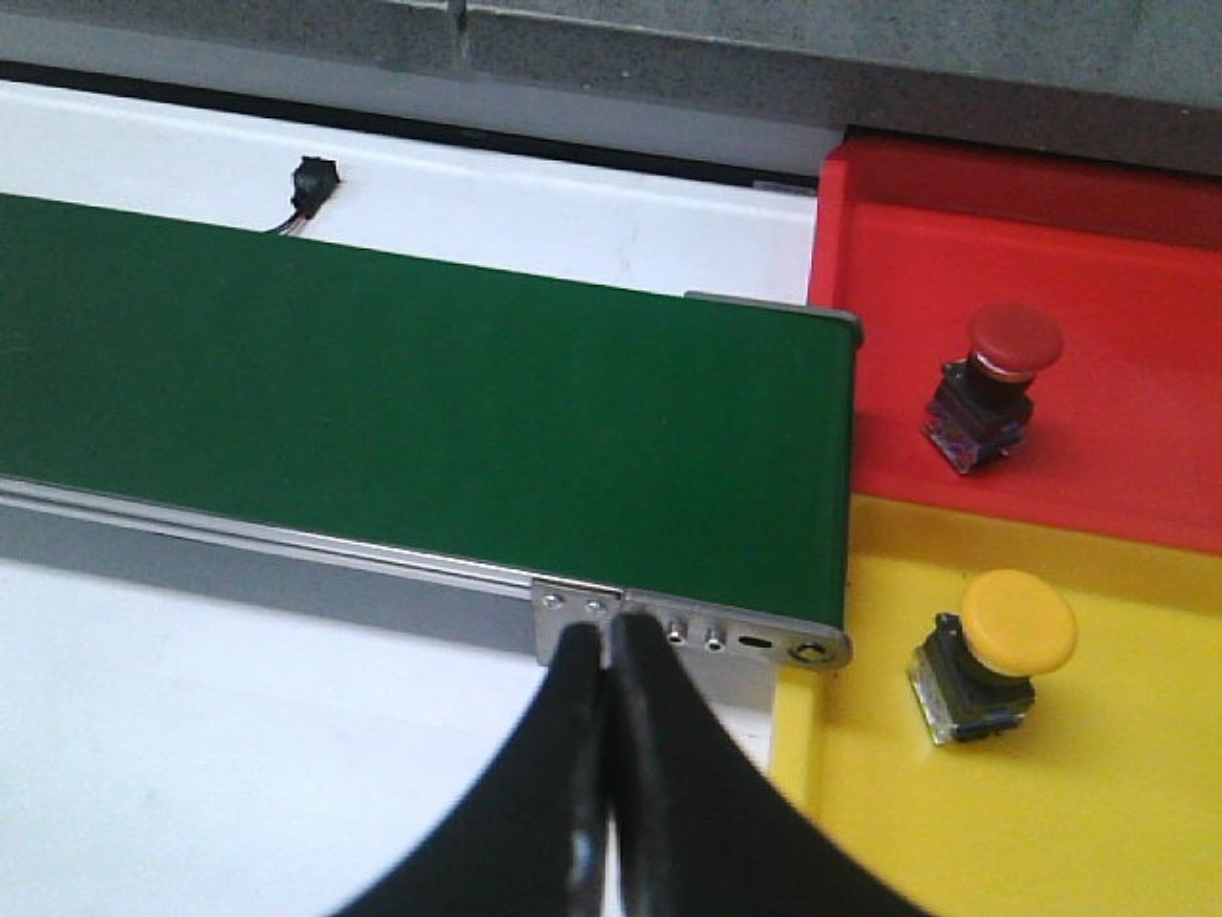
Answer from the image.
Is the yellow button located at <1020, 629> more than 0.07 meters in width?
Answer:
Nope
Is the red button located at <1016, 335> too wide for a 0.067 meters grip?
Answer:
Nope
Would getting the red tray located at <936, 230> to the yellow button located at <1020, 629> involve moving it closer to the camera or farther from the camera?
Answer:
closer
